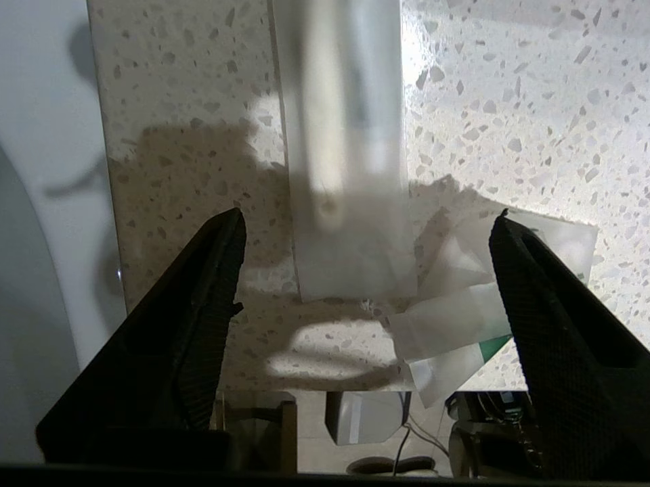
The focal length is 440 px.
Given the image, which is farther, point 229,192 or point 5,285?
point 5,285

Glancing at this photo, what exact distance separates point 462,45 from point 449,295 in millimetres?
83

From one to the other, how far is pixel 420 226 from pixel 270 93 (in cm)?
6.7

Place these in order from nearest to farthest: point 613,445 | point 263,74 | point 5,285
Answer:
point 613,445 < point 263,74 < point 5,285

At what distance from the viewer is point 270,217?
151 millimetres

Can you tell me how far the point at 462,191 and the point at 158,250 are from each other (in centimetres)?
10.7

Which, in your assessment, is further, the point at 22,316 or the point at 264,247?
the point at 22,316

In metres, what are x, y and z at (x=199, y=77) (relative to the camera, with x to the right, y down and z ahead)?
(-0.037, -0.049, 0.132)

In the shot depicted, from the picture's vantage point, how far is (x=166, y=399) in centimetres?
6.8

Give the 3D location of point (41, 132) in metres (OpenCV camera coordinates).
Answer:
(-0.224, -0.088, 0.353)

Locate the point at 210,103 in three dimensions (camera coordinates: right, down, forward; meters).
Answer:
(-0.035, -0.042, 0.135)

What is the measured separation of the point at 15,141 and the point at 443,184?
35.8 cm

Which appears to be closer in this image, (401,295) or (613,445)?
(613,445)

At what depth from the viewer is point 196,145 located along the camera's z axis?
0.460ft

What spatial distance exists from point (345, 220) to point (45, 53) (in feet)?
1.015

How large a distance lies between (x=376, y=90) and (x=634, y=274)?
0.409 ft

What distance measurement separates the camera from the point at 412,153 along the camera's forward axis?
5.68 inches

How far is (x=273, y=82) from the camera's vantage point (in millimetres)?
133

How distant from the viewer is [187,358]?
0.075 metres

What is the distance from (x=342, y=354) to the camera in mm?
176

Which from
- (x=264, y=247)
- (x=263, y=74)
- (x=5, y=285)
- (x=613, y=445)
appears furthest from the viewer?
(x=5, y=285)

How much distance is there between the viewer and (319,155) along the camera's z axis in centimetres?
14.2

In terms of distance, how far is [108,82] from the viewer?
13.1 cm
